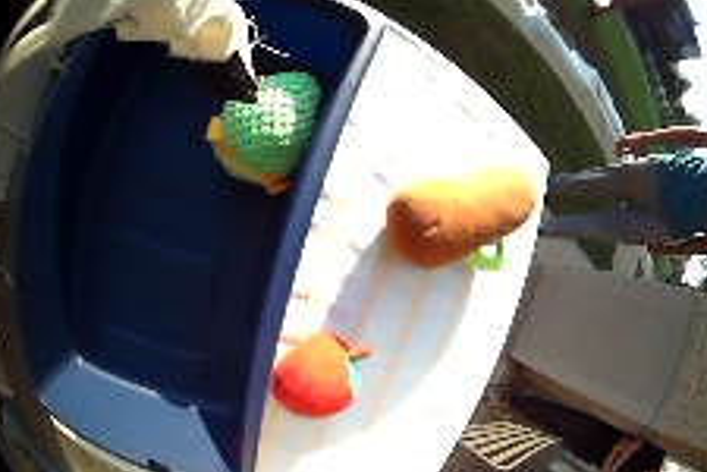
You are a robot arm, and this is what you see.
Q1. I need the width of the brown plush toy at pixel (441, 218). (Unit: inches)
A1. 2.7

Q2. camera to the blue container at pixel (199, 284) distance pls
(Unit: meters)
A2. 0.179

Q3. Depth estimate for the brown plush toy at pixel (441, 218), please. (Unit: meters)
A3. 0.198

